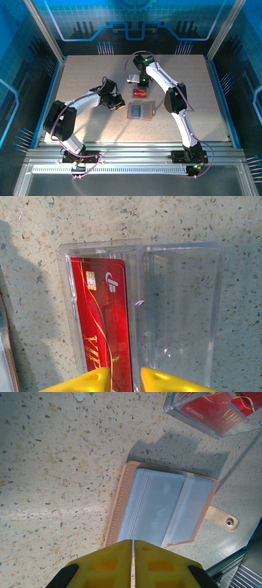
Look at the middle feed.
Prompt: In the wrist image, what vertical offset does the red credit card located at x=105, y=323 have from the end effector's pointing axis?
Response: Up: 1.2 cm

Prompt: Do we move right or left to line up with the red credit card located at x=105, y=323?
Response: Left

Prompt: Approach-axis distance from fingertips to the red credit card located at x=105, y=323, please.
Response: 3.0 cm

